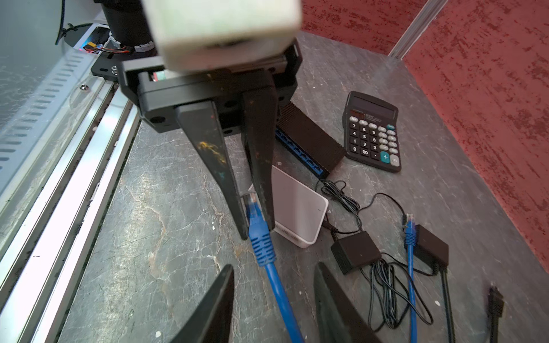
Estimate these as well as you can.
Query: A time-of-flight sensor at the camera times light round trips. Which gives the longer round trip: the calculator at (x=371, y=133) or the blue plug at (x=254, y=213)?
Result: the calculator
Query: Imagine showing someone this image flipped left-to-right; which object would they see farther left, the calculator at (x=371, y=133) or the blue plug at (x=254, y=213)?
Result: the calculator
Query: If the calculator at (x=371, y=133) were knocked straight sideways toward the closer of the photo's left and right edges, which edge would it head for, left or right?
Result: right
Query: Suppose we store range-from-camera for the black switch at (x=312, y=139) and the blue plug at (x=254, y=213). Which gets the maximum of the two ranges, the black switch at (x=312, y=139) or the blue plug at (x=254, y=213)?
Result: the black switch
